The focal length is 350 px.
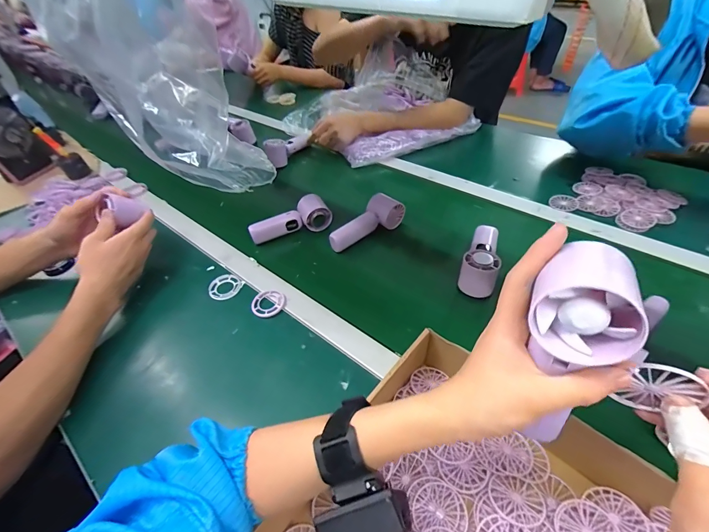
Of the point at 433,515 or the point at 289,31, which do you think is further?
the point at 289,31

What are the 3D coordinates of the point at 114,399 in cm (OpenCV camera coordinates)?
(-31.5, 17.6, 45.5)

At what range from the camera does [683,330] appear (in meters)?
0.683

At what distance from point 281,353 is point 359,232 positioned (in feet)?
0.871

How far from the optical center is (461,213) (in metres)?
1.182

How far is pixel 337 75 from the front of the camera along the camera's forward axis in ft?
4.204

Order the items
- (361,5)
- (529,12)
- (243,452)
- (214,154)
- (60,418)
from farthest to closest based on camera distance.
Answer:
(60,418) → (214,154) → (243,452) → (361,5) → (529,12)

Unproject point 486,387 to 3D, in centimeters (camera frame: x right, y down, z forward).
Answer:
(8.7, 8.1, 22.9)

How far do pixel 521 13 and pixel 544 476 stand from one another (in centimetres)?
40.2

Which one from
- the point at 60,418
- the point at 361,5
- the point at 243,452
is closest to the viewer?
the point at 361,5

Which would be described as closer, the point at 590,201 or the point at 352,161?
the point at 590,201

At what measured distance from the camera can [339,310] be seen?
72.3 cm

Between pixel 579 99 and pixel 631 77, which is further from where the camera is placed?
pixel 579 99

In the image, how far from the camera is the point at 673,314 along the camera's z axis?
0.696 meters

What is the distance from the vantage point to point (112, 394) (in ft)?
1.508

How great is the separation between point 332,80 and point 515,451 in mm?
1277

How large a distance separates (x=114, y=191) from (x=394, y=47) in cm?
85.6

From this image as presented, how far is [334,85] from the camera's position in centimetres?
127.7

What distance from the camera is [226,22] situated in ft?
5.247

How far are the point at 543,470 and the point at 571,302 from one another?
0.263 metres

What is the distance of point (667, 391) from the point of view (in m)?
0.208

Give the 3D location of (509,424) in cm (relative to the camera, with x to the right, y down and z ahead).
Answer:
(10.1, 10.3, 22.4)

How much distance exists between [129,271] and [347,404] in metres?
0.443
